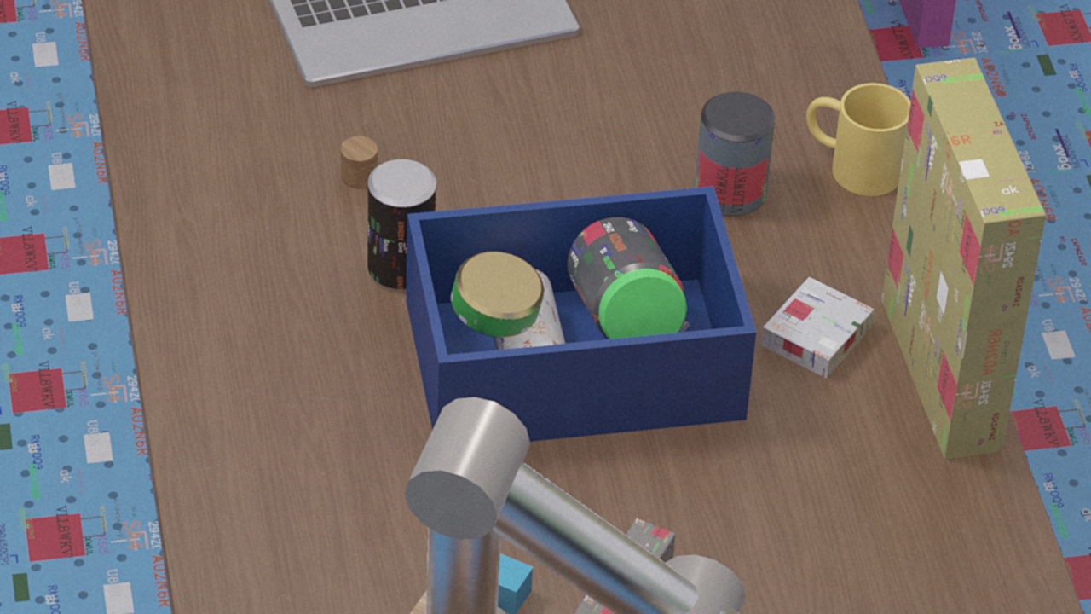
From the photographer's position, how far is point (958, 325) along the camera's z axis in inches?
135.44

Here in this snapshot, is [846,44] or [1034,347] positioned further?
[1034,347]

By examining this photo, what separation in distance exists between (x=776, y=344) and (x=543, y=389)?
267 mm

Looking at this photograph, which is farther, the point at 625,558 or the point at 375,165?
the point at 375,165

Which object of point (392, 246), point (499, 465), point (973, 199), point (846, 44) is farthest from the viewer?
point (846, 44)

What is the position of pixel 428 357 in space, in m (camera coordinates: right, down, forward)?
(-0.111, 0.048, 3.519)

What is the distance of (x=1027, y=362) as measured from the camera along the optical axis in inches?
188.37

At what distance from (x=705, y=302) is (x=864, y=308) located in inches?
6.17

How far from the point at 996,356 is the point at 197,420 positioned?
0.756 meters

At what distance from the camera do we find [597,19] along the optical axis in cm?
397.2

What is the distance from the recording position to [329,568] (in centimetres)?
341.6

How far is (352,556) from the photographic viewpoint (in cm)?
342.8

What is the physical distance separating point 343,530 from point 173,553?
6.22 inches

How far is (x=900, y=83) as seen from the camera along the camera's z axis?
5.155 m

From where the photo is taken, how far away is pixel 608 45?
3943 millimetres

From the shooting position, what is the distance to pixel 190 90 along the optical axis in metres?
3.867

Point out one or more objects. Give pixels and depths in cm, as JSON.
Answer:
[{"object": "mug", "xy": [866, 137], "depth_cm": 374.1}, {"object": "can", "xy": [389, 217], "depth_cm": 360.0}]

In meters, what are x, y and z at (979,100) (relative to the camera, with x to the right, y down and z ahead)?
(0.400, -0.190, 3.436)
